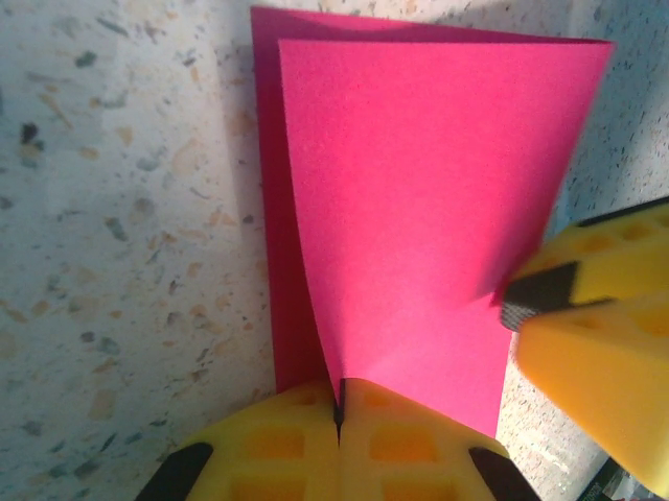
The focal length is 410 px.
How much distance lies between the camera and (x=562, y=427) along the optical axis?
244mm

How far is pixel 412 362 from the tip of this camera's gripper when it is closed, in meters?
0.025

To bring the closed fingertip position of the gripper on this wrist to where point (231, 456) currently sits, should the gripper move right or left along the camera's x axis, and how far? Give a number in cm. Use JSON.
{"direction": "left", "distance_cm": 1.6}

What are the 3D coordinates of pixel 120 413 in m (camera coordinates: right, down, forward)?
(-0.034, 0.026, 0.063)

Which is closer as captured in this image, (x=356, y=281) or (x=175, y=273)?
(x=175, y=273)

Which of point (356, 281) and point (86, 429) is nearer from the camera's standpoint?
point (86, 429)

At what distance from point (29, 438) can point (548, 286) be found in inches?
4.69

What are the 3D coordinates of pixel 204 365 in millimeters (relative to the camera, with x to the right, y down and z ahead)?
(-22, 20, 70)

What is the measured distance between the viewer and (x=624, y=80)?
0.454 feet

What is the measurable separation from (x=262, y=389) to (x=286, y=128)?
50 millimetres

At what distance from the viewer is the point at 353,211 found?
0.253 ft

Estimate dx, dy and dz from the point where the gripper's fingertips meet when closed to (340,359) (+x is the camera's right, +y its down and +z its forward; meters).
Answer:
(0.000, -0.010, -0.004)

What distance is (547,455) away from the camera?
24.3 centimetres

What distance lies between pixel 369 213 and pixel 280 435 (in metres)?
0.043

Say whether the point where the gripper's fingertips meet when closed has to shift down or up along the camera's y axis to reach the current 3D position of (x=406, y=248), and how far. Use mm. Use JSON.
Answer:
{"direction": "up", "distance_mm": 34}

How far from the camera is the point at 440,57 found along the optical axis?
0.251 feet

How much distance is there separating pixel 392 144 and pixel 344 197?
0.047ft

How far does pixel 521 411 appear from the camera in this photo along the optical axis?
0.184 m

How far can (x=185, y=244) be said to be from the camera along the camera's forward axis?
6.1 centimetres

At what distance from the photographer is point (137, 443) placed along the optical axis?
0.067 m

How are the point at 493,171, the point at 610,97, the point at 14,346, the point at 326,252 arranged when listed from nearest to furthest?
the point at 14,346 → the point at 326,252 → the point at 493,171 → the point at 610,97

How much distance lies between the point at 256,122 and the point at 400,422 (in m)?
0.054

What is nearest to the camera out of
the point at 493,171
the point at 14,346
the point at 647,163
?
the point at 14,346

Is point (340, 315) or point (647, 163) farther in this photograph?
point (647, 163)

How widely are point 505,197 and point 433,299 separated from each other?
0.109ft

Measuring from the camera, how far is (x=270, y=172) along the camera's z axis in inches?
2.58

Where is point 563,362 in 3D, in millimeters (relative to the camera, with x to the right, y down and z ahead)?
(53, 26, 94)
